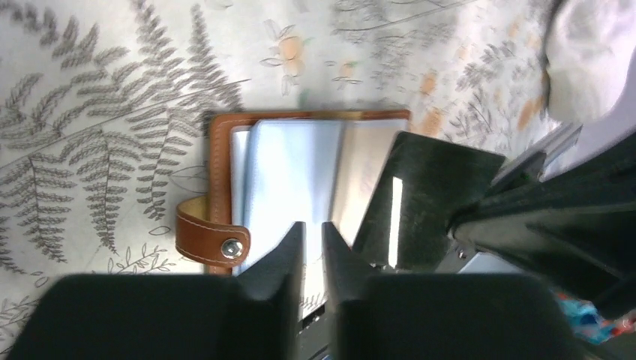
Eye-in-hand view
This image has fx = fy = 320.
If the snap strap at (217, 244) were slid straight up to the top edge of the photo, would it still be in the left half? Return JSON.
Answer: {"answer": "yes"}
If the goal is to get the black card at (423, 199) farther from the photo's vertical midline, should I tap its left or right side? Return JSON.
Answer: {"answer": "left"}
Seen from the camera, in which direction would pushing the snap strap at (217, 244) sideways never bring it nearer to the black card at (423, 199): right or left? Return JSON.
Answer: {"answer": "left"}
